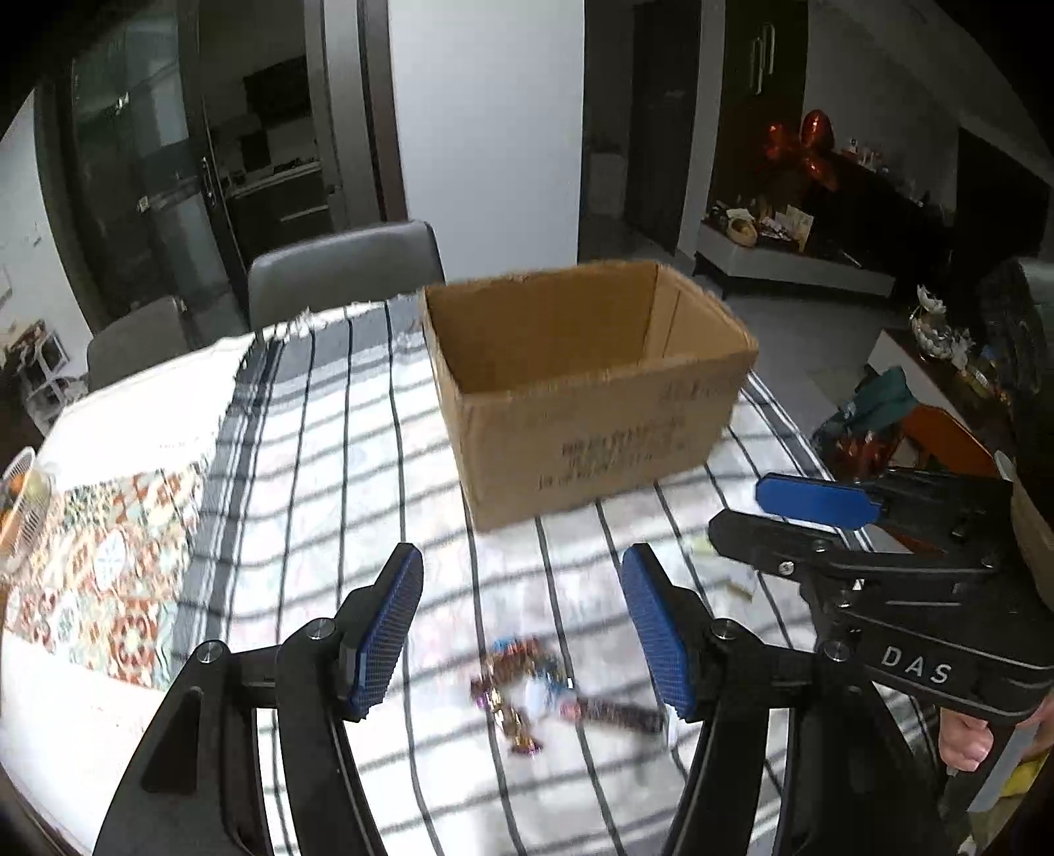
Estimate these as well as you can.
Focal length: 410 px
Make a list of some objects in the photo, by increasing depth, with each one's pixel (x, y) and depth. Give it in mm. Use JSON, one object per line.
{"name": "cardboard box", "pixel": [569, 388], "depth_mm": 229}
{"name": "plaid tablecloth", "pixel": [334, 452], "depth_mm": 396}
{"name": "gray chair", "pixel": [384, 261], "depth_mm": 616}

